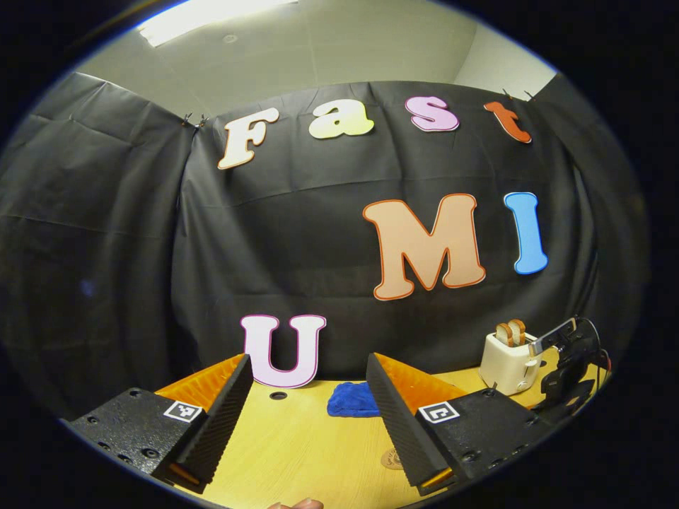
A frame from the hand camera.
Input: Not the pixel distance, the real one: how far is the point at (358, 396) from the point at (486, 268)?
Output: 22.0 inches
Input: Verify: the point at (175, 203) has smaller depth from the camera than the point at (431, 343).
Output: no
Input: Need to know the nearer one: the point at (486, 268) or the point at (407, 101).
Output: the point at (486, 268)
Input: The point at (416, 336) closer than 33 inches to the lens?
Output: yes
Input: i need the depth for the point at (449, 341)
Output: 23.8 inches
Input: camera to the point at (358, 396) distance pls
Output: 19.5 inches
